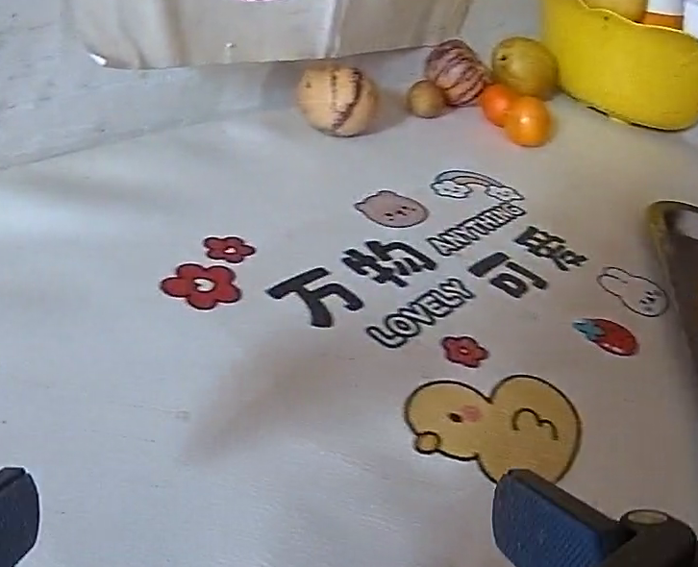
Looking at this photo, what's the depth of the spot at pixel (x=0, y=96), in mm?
Approx. 305 mm.
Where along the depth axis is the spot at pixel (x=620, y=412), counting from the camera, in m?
Approx. 0.263 m.
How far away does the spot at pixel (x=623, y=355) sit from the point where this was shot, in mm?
Approx. 296 mm.
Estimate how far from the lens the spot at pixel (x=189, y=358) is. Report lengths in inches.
Approx. 9.5 in.
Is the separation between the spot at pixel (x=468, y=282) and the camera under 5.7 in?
Nope.
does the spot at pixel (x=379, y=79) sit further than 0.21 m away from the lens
Yep.
